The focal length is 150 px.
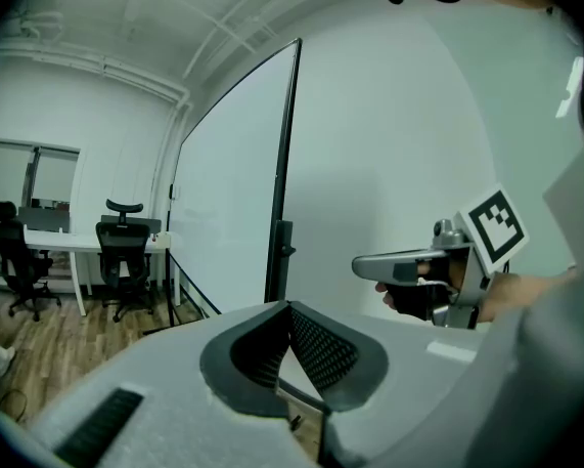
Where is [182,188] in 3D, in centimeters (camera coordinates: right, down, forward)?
(-64.8, -26.3, 77.7)

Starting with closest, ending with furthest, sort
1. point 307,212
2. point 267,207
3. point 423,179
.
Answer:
1. point 267,207
2. point 423,179
3. point 307,212

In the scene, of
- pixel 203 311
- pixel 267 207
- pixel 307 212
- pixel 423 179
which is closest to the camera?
pixel 267 207

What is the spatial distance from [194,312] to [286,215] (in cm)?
158.9

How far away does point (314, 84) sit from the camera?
778mm

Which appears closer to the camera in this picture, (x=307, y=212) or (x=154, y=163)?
(x=307, y=212)

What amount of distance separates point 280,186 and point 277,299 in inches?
8.63

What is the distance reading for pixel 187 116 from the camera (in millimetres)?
1765

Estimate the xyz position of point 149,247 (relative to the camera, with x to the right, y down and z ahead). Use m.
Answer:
(-1.425, 0.149, 1.220)

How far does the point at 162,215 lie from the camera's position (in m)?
1.759

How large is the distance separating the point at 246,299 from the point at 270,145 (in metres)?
0.361

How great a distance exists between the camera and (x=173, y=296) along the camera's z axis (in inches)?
64.08

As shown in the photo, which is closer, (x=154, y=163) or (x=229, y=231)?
(x=229, y=231)

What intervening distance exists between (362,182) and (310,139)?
40.3 cm

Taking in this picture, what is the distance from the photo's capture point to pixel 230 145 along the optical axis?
1.415 feet

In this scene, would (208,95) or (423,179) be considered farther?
(208,95)

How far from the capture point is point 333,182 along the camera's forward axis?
2.303 feet

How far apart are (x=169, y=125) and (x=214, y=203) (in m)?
2.419

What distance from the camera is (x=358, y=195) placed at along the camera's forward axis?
2.087ft

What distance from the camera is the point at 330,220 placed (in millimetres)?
707

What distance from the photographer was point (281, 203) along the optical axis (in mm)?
295

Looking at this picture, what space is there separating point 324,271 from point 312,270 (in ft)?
0.217

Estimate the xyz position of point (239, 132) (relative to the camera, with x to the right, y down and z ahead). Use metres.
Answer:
(-0.159, -0.309, 0.404)
